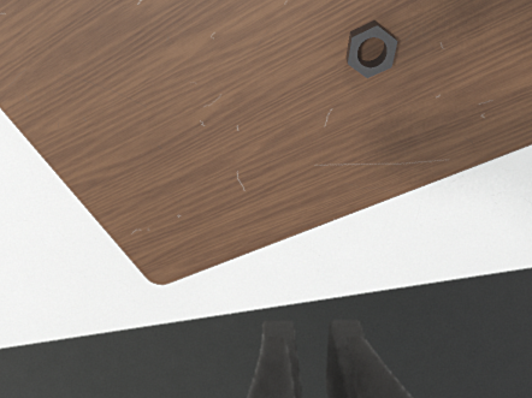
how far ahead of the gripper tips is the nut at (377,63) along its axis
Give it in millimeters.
219 millimeters along the approach axis.

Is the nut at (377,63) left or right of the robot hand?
Right, as far as I can tell.

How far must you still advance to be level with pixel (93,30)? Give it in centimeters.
23.6 centimeters.

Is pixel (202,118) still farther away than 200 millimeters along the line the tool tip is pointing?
yes

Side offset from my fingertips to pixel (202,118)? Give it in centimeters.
About 4.8 centimeters to the left.

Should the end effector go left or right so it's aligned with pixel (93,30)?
Going by the photo, left.

